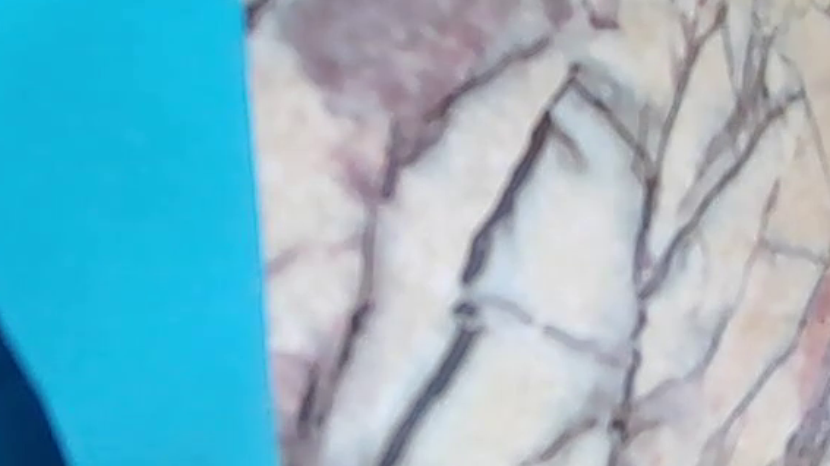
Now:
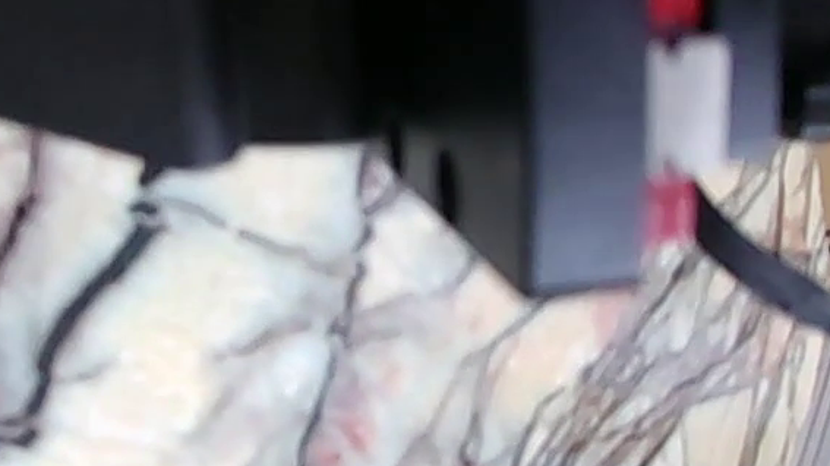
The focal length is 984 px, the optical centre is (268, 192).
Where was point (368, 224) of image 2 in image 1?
[642, 310]
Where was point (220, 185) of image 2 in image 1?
[528, 278]
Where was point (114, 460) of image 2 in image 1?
out of view
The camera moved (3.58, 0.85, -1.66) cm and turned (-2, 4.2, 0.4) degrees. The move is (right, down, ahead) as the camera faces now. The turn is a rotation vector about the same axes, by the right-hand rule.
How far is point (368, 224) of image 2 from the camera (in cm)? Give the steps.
Same point in image 1: (642, 310)
Lens distortion: too large to triangulate
Estimated depth ≈ 18.7 cm
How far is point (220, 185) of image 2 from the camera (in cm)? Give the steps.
Same point in image 1: (528, 278)
Lens distortion: too large to triangulate
Estimated depth ≈ 16.0 cm
